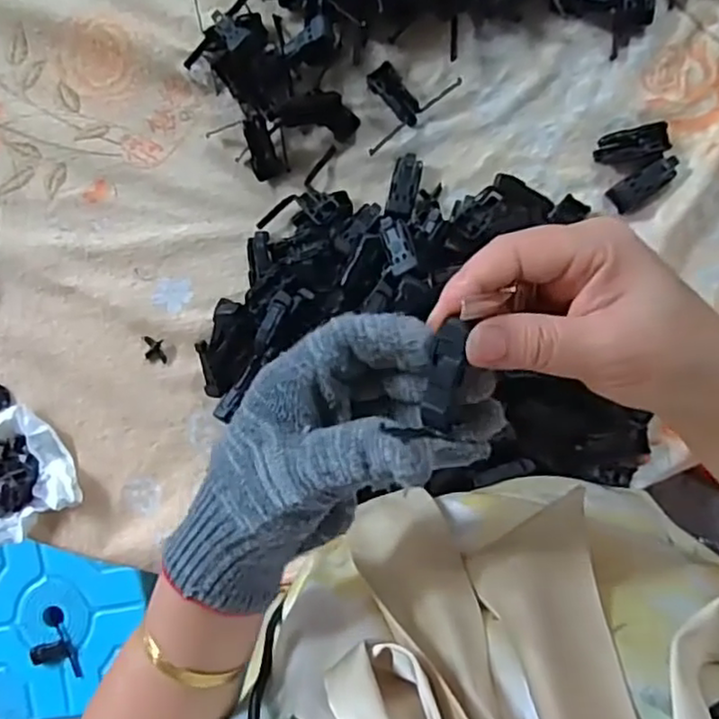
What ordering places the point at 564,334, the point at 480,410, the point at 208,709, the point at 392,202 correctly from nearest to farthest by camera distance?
the point at 564,334 < the point at 480,410 < the point at 208,709 < the point at 392,202

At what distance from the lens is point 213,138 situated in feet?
1.690

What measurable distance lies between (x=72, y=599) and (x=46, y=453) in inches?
15.86

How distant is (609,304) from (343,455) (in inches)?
4.36

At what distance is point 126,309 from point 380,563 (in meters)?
0.297

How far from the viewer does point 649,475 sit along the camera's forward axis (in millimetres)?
500

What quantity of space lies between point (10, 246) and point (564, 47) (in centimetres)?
46.0

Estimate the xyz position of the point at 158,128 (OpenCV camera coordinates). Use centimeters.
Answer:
(-16.5, -18.8, 51.8)

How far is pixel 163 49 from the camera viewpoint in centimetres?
50.5

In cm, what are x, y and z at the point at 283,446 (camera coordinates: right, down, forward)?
(-3.2, 3.5, 26.2)

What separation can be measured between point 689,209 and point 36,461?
1.737 ft

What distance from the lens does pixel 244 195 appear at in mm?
515

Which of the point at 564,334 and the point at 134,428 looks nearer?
the point at 564,334

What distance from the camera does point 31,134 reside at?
1.702 feet

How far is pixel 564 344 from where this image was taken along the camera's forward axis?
24.2 cm

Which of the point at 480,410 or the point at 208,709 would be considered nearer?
the point at 480,410

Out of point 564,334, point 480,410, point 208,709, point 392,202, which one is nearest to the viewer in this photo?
point 564,334

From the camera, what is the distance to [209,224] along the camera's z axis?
0.516 m

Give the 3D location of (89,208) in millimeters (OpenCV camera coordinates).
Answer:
(-224, -125, 517)

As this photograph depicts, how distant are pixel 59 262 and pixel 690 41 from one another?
1.652 feet

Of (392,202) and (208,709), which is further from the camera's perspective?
(392,202)

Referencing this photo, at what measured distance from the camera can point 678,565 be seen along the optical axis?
12.43 inches

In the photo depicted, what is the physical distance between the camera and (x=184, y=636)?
301 millimetres
